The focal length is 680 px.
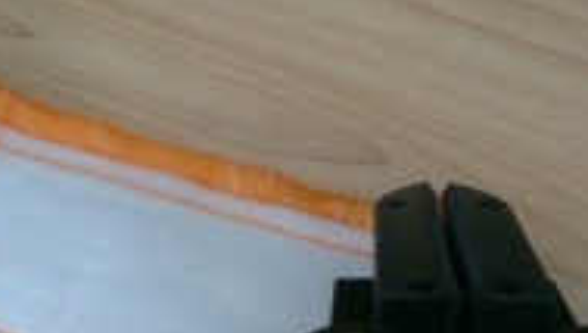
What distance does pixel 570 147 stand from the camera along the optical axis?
14.9 centimetres

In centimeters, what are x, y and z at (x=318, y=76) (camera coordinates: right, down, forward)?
(0.7, -2.2, 16.7)

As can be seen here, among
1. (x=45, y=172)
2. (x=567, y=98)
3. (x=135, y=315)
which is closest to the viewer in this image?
(x=135, y=315)

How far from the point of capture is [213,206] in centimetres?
13.0

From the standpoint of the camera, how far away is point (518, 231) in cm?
8.8

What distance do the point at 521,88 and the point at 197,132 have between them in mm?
78

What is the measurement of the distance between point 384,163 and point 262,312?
52 millimetres

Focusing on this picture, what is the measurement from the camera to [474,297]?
0.245ft

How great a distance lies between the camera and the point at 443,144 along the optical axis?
153mm

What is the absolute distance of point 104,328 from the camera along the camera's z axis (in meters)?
0.113

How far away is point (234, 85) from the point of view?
0.550 ft

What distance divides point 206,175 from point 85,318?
1.53 inches

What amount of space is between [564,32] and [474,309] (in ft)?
0.389

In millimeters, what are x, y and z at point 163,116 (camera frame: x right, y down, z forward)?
(-30, -11, 164)

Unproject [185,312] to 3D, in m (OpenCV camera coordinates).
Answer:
(-0.018, 0.025, 0.114)

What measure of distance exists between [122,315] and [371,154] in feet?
0.216

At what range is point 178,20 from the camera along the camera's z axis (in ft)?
0.596

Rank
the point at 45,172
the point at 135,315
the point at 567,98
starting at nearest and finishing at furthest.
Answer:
the point at 135,315, the point at 45,172, the point at 567,98

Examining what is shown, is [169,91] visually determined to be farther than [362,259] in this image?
Yes

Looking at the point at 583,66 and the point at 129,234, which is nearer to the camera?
the point at 129,234

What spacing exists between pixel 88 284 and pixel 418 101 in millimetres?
85

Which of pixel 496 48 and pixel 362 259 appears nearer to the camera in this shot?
pixel 362 259

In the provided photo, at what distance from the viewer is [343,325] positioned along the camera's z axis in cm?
7.5
